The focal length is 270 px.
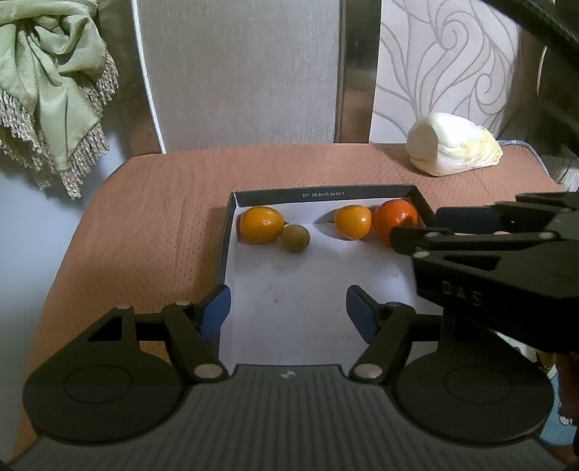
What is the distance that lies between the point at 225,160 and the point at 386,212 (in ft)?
0.735

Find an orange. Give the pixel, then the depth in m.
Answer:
[261, 225], 0.223 m

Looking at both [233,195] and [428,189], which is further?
[428,189]

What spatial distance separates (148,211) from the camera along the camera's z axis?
277 millimetres

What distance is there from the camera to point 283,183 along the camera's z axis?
0.306m

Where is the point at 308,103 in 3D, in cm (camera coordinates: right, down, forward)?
(2.9, -18.5, 37.3)

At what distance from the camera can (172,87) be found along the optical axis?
32.0cm

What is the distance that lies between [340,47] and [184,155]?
0.893 ft

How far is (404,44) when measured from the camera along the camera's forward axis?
1.183 feet

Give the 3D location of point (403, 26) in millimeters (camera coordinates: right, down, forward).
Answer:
(195, -344, 337)

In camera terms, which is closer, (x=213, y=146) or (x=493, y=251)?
(x=493, y=251)

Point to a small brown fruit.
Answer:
[295, 237]

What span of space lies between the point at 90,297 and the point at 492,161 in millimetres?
555

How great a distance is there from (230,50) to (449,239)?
344 millimetres

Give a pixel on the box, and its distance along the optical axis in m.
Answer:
(421, 202), 0.224 m

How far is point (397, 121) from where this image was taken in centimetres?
47.4

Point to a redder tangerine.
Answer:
[395, 221]

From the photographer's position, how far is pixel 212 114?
0.362 metres

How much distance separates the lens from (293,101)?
0.368 meters

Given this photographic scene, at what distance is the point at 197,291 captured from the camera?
0.205 metres

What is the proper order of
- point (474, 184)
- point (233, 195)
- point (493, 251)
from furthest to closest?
point (474, 184) > point (233, 195) > point (493, 251)
